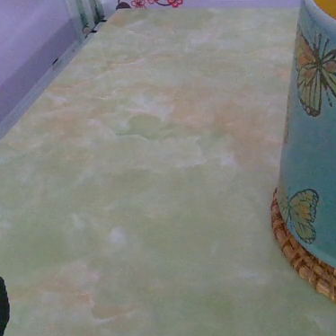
### What is the separation between the fingertips and the woven coaster at x=307, y=259? Round it.
0.10 meters.

